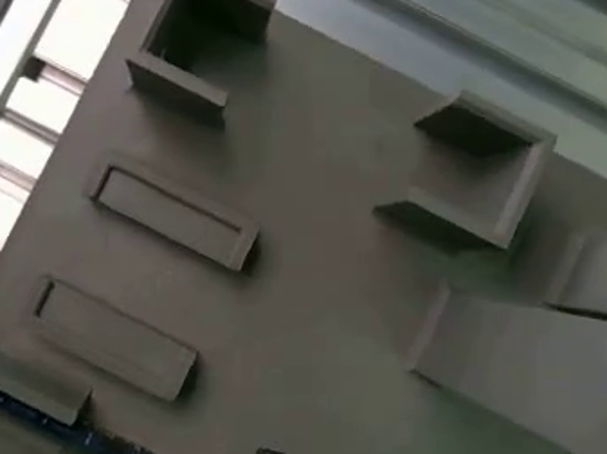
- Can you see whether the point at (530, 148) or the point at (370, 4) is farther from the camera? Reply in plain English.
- In terms of distance to the camera, between the point at (530, 148) and the point at (370, 4) the larger belongs to the point at (370, 4).
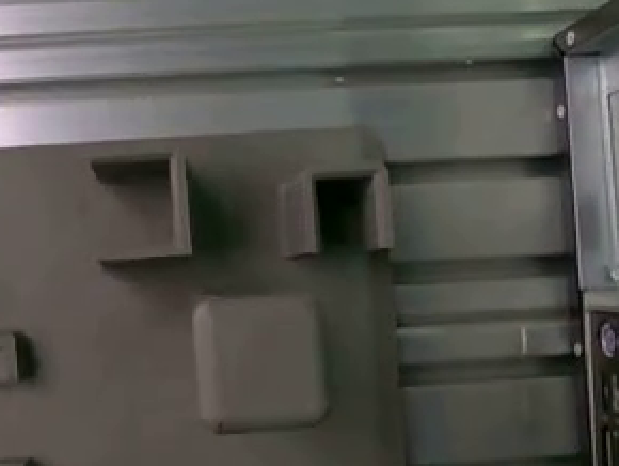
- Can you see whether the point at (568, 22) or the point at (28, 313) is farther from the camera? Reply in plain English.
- In terms of distance to the camera, between the point at (568, 22) and the point at (28, 313) the larger belongs to the point at (568, 22).
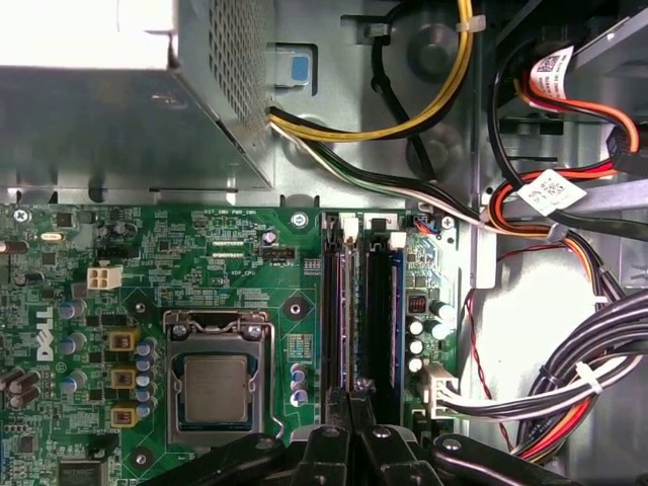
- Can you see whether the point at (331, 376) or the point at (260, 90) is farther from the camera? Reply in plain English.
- In terms of distance to the camera, between the point at (331, 376) and the point at (260, 90) the larger belongs to the point at (331, 376).
